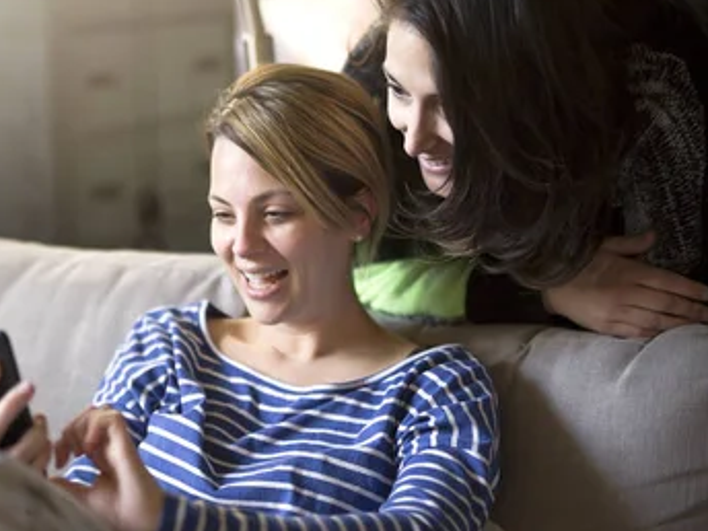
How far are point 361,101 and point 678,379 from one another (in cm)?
39

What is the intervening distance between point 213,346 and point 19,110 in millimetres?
1284

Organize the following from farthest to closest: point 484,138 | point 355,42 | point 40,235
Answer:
1. point 40,235
2. point 355,42
3. point 484,138

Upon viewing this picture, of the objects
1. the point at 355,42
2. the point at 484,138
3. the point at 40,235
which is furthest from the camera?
the point at 40,235

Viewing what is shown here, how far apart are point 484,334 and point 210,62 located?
1488mm

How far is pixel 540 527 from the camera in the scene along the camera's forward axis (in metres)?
1.28

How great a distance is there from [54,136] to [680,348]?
5.10 ft

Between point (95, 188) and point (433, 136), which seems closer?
point (433, 136)

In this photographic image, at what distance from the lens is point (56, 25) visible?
8.07 feet

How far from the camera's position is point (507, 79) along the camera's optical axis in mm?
1119

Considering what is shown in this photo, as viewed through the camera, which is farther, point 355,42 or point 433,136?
point 355,42

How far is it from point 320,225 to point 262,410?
0.61ft

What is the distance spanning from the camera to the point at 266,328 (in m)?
1.32

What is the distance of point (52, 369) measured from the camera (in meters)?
1.54

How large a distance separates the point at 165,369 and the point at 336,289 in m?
0.19

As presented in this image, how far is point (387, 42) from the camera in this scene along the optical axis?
119 centimetres

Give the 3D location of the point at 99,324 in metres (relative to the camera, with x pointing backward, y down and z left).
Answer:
(-1.53, 0.07, 0.29)

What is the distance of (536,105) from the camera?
113 centimetres

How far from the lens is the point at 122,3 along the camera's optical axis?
2.56 metres

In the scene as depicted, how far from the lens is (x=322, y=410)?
4.04 feet

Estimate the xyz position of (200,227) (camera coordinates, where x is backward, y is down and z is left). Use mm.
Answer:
(-2723, -78, 316)

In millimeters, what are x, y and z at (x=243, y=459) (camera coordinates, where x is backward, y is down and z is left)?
(-1227, 180, 102)

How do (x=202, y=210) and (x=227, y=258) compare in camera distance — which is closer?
(x=227, y=258)
